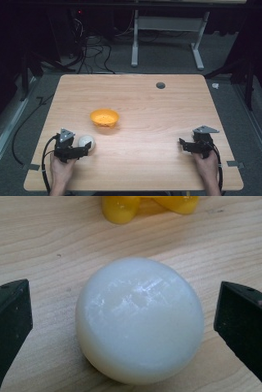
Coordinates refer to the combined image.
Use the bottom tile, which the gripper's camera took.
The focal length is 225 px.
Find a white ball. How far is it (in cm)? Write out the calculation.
Location: (140, 320)
Endpoints: (75, 320), (203, 320)
Size in the image = 203 - 75 = 128 px
Physical size ≈ 6.4 cm
Depth = focal length * physical size / size in the image = 225 * 6.4 / 128 = 11.2 cm
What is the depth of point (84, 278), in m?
0.159
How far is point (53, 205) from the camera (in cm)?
19.6
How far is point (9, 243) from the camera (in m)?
0.171
